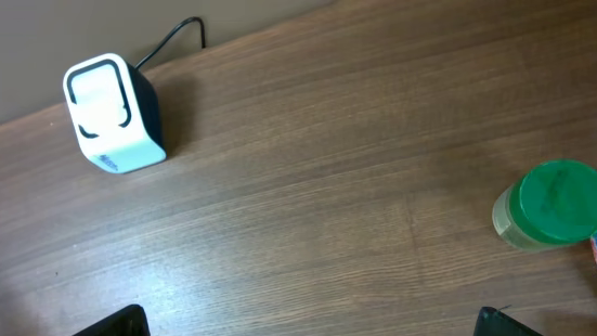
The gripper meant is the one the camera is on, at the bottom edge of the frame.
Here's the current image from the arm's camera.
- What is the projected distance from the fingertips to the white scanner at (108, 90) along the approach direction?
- Along the gripper's pointing direction, the white scanner at (108, 90) lies ahead of the fingertips by 35.4 cm.
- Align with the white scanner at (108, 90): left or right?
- The white scanner at (108, 90) lies to the gripper's left.
